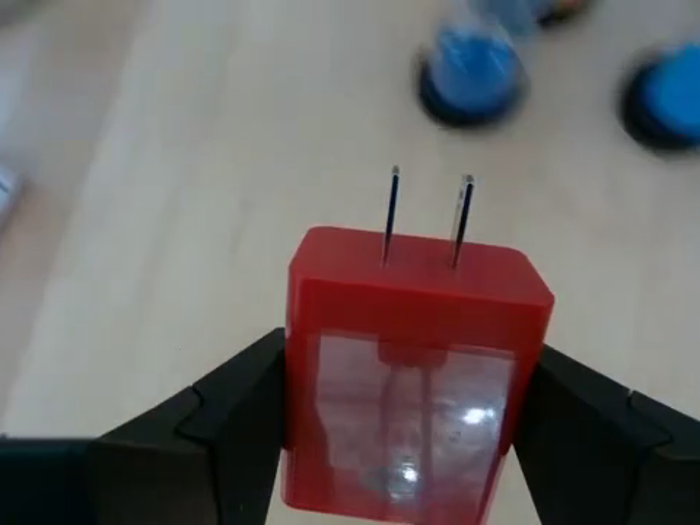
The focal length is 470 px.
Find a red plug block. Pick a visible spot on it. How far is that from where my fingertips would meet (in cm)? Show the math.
Where the fingertips would meet: at (392, 350), depth ≈ 11.0 cm
Red plug block: at (410, 363), depth ≈ 8.5 cm
Forward = object depth − fingertip depth = 8.5 − 11.0 = -2.5 cm
Right of the fingertips ≈ 0.1 cm
Down from the fingertips ≈ -0.2 cm
Straight-line distance = √(forward² + right² + down²) = √((-2.5)² + 0.1² + (-0.2)²) = 2.5 cm
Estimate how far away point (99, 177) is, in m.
0.207
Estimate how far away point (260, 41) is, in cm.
21.4
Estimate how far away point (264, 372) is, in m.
0.081
